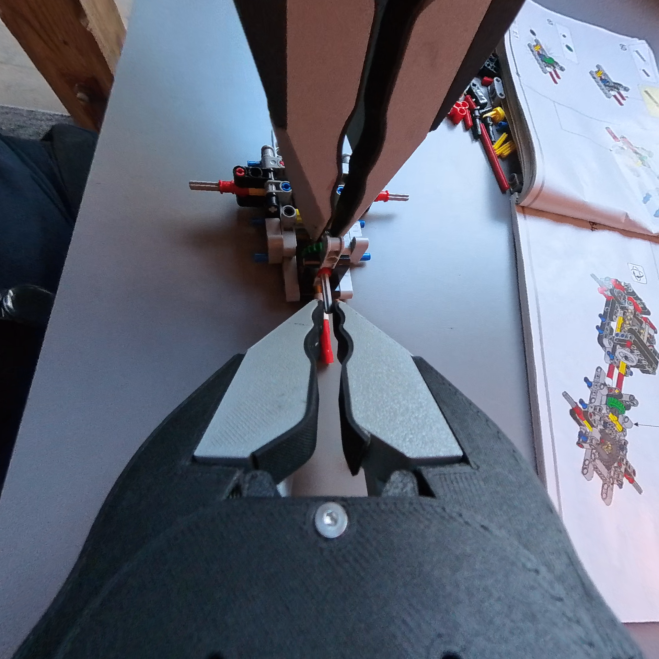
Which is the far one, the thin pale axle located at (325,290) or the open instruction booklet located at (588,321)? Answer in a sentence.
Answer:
Of the thin pale axle located at (325,290) and the open instruction booklet located at (588,321), the one sitting further away is the open instruction booklet.
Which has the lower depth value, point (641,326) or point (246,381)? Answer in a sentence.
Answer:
Looking at point (641,326) and point (246,381), what sits nearer the lens is point (246,381).
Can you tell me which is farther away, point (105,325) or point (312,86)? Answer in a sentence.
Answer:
Of point (105,325) and point (312,86), the more distant from the viewpoint is point (105,325).
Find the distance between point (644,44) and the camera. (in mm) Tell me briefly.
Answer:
Point (644,44) lies at roughly 305mm from the camera.
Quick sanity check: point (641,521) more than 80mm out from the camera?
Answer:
yes
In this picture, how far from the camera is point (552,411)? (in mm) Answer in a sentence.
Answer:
Seen from the camera, point (552,411) lies at a depth of 176mm.
